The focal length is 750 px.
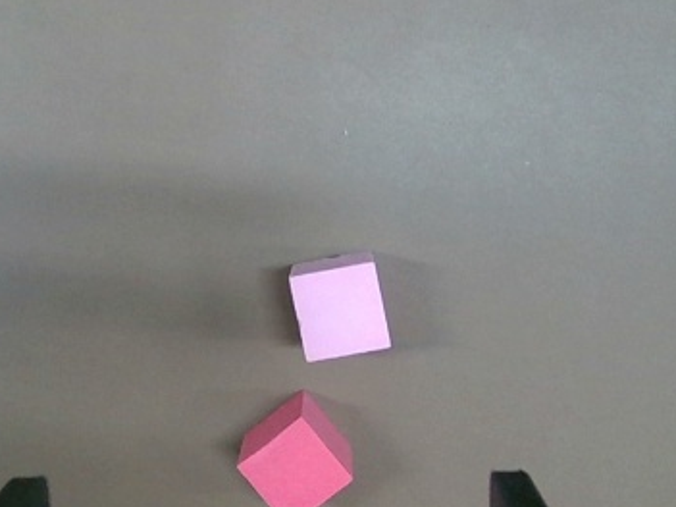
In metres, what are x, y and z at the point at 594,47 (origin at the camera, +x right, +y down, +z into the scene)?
(0.187, -0.151, 0.539)

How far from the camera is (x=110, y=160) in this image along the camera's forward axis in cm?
55.4

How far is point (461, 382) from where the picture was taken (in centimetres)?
57.8

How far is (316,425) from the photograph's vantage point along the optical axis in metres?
0.541

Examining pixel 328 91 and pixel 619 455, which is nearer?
pixel 328 91

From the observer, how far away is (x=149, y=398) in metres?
0.582

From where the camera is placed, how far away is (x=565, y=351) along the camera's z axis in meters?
0.573

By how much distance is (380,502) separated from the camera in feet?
1.947

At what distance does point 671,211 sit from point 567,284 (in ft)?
0.307

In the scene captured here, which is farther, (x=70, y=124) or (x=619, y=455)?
(x=619, y=455)

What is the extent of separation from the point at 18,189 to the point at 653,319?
0.491 meters

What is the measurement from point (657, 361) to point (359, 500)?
0.253m

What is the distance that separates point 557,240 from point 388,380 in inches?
6.54

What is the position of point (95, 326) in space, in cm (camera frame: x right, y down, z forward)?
(-18.7, 5.6, 57.4)

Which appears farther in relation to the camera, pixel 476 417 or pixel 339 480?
pixel 476 417

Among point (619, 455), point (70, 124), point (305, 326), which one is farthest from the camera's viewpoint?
point (619, 455)

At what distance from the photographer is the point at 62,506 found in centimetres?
59.6

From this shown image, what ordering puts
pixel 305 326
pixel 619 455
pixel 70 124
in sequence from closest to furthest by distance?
1. pixel 305 326
2. pixel 70 124
3. pixel 619 455

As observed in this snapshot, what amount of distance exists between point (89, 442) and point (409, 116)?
0.353 meters

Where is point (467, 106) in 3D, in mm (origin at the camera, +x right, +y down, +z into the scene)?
(95, -108, 546)

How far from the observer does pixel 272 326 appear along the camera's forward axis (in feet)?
1.878

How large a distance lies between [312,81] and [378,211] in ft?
0.352

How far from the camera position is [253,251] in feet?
1.849
